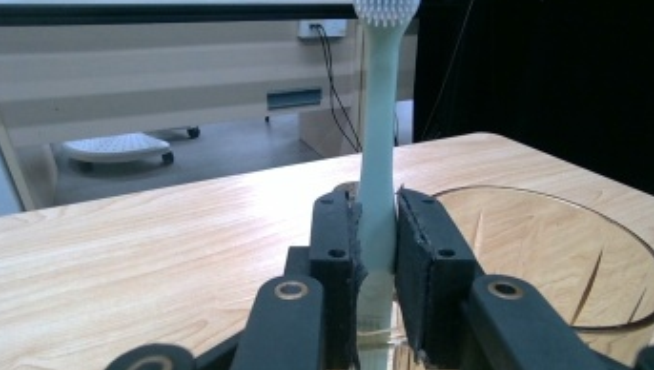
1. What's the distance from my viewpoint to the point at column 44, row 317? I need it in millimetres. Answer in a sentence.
The point at column 44, row 317 is at a depth of 232 mm.
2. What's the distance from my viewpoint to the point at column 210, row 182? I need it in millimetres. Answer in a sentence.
The point at column 210, row 182 is at a depth of 401 mm.
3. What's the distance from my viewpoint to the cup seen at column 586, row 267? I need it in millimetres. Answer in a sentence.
The cup seen at column 586, row 267 is at a depth of 151 mm.
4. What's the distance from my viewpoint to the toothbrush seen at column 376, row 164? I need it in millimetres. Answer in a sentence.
The toothbrush seen at column 376, row 164 is at a depth of 92 mm.
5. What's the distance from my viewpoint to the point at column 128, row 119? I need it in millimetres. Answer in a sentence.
The point at column 128, row 119 is at a depth of 1332 mm.
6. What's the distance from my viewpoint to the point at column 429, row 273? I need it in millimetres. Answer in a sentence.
The point at column 429, row 273 is at a depth of 77 mm.
